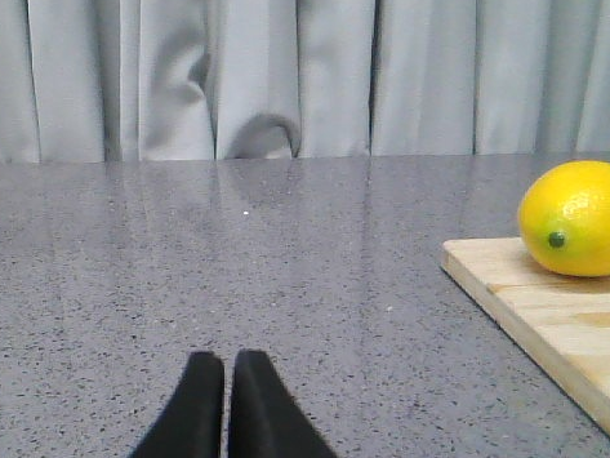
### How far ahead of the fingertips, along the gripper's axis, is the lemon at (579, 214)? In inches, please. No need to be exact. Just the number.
8

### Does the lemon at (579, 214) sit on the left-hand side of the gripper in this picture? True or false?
False

